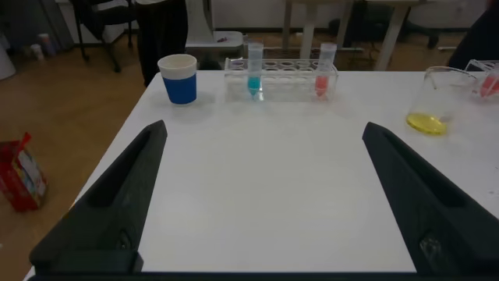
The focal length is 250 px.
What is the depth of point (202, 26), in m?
2.019
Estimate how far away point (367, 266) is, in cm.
28.9
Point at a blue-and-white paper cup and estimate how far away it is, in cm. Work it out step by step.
Position in the image: (182, 93)
Edges: (177, 55), (177, 103)
Apparent span = 103 − 55 = 48 px
True span ≈ 10.3 cm
Depth = focal length × true span / apparent span = 250 × 10.3 / 48 = 53.6 cm
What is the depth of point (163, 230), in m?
0.323
